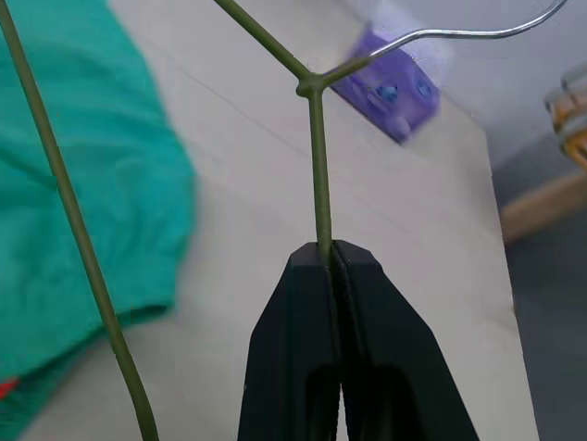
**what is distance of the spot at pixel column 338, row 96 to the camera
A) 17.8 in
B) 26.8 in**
A

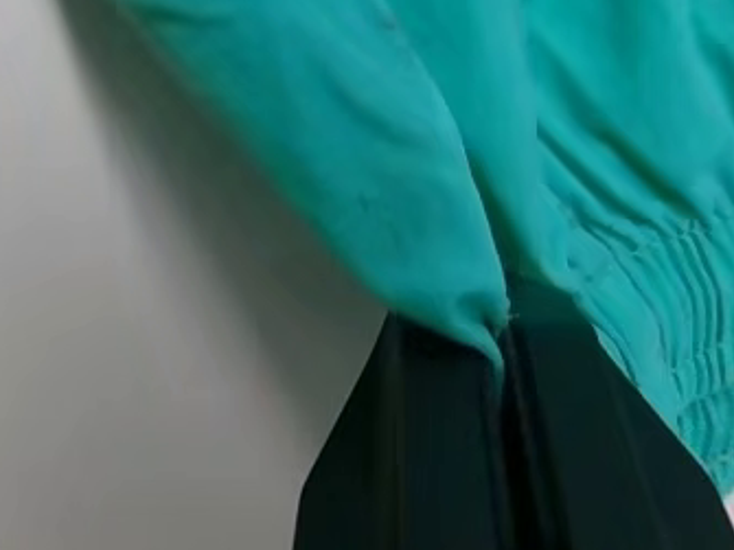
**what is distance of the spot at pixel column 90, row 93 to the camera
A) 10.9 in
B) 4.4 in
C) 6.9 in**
B

